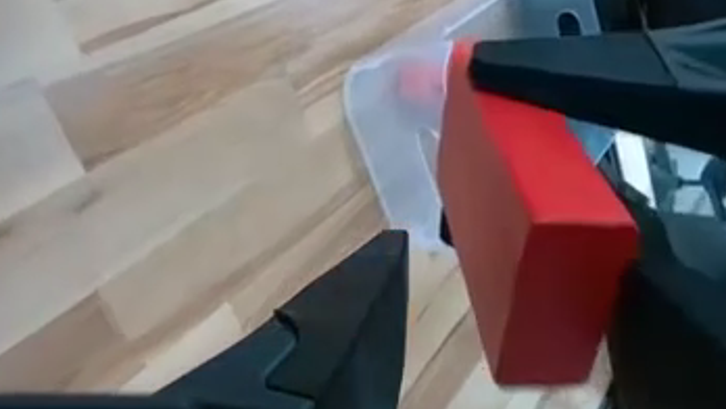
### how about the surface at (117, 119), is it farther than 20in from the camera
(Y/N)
N.

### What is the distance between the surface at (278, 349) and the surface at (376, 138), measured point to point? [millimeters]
347mm.

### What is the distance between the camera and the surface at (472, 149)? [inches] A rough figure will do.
5in.

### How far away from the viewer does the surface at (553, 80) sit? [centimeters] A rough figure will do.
12cm.

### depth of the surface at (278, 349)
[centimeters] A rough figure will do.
7cm.

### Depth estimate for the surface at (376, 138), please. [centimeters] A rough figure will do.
41cm.

